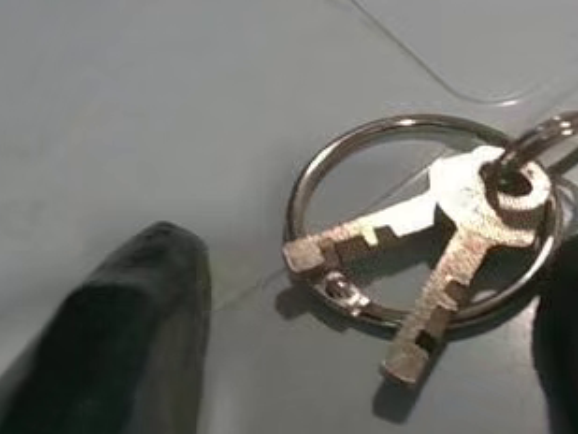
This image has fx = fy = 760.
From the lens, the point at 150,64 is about 16.4 centimeters away.
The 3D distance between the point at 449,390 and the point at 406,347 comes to 0.8 centimeters.
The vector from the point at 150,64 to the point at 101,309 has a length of 9.7 centimeters.
